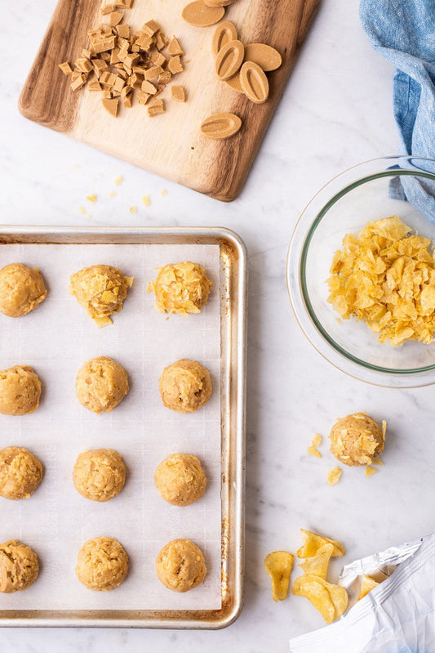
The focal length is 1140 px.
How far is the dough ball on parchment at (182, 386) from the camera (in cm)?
93.4
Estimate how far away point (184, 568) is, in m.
0.937
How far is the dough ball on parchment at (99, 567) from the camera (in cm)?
93.8
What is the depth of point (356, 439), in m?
0.941
